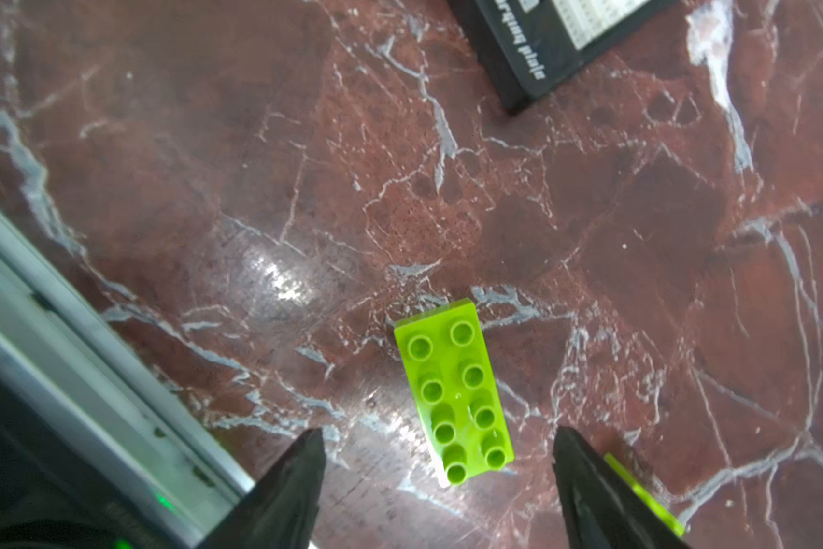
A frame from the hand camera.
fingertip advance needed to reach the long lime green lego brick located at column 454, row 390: 0.03 m
